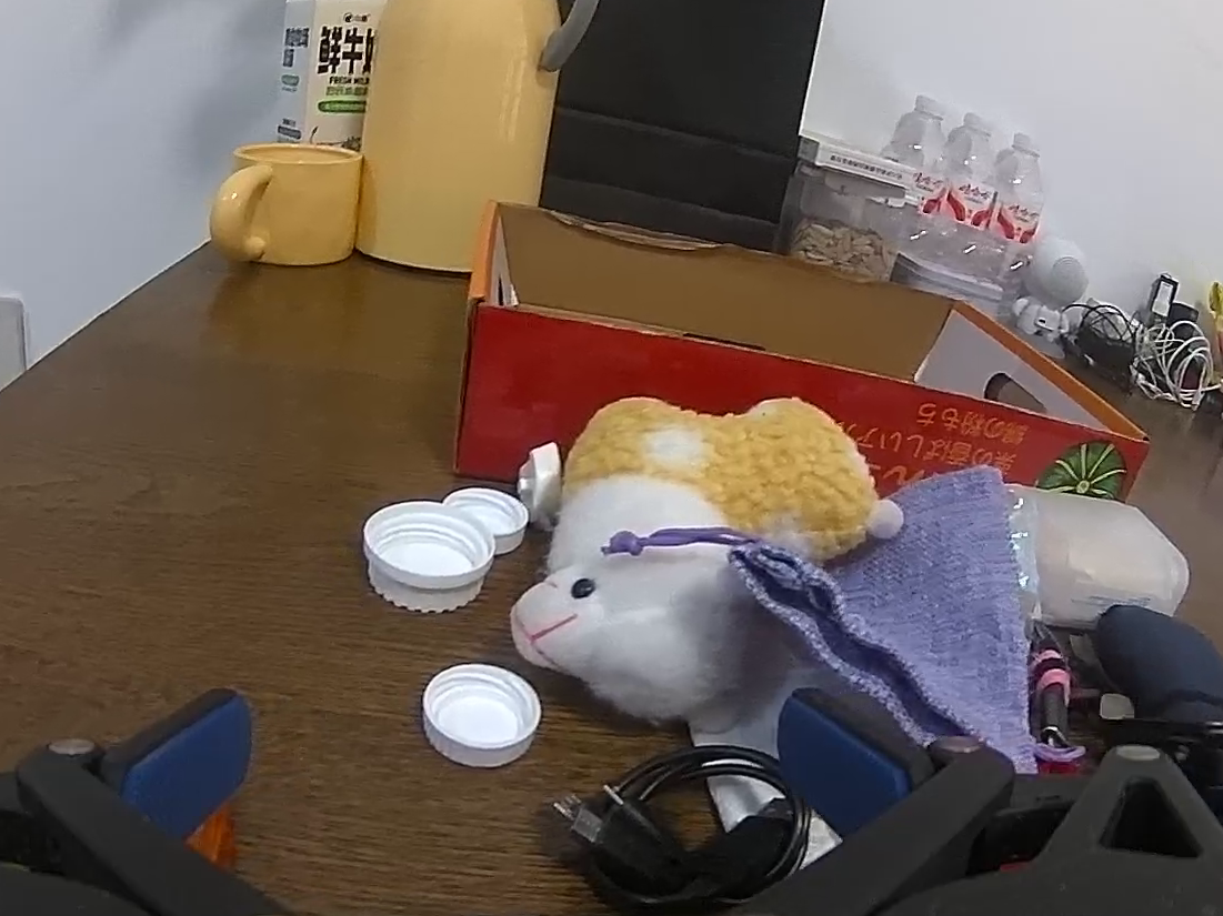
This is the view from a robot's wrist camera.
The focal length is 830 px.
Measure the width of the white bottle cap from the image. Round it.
3 cm
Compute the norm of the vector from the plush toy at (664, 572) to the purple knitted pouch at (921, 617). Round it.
9 cm
